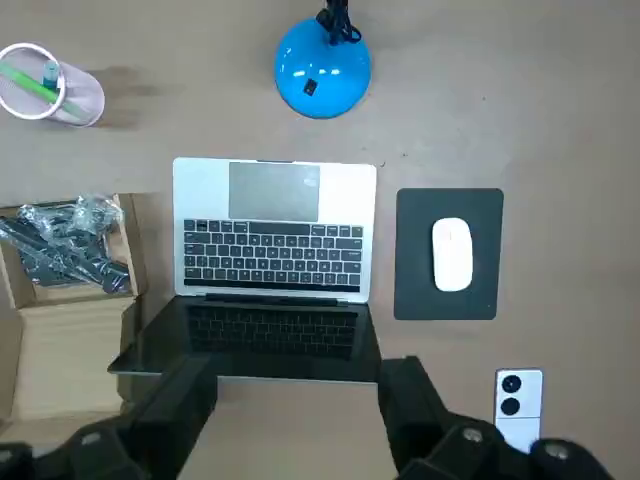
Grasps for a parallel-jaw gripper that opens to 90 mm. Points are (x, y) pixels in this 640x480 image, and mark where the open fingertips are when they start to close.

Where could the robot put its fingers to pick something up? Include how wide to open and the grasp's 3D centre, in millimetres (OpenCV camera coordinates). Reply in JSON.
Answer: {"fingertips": [[425, 255], [473, 251]], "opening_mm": 75, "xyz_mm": [194, 14, 595]}

